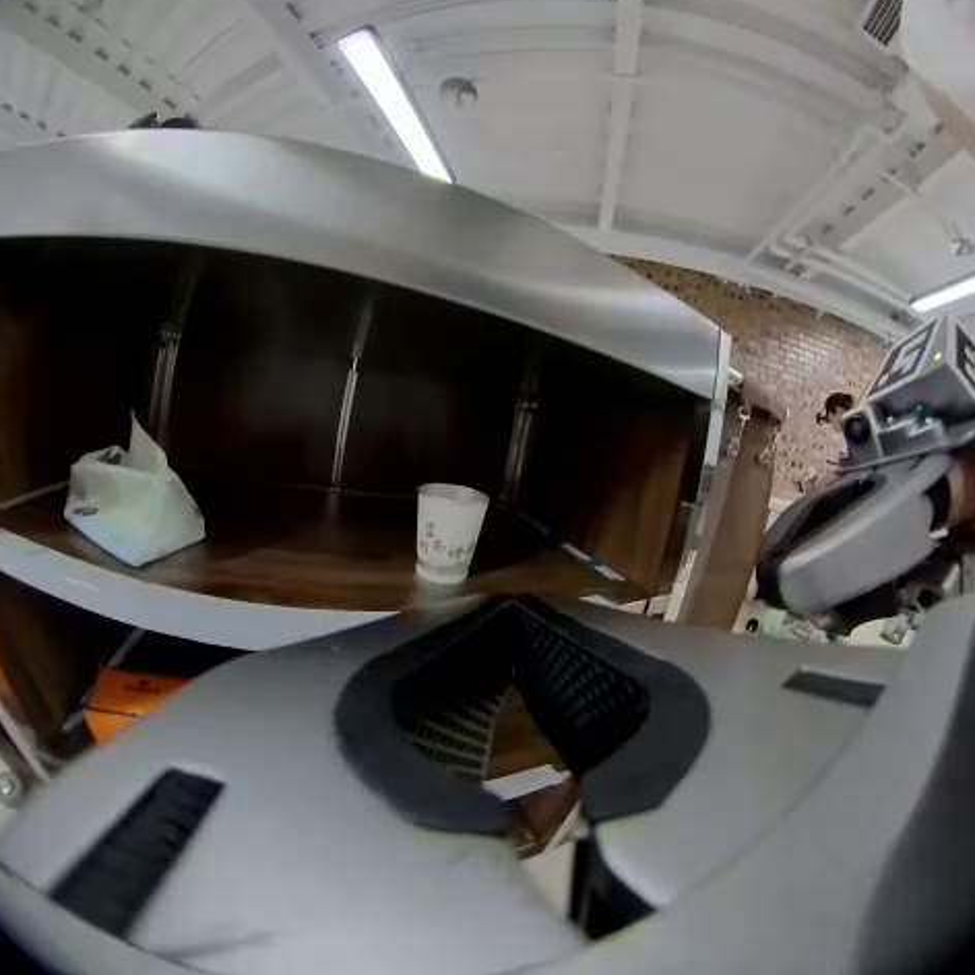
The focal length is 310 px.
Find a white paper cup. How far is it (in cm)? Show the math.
Pixel: (449, 533)
Opposite edges: (415, 532), (477, 536)
Size in pixels = sqrt((477 - 415)^2 + (536 - 532)^2) = 62 px
True size: about 5.9 cm
Distance from the camera = focal length * true size / size in pixels = 310 * 5.9 / 62 = 29.5 cm
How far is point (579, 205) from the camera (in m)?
2.065
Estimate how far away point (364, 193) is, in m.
0.136
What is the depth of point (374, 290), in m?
0.166
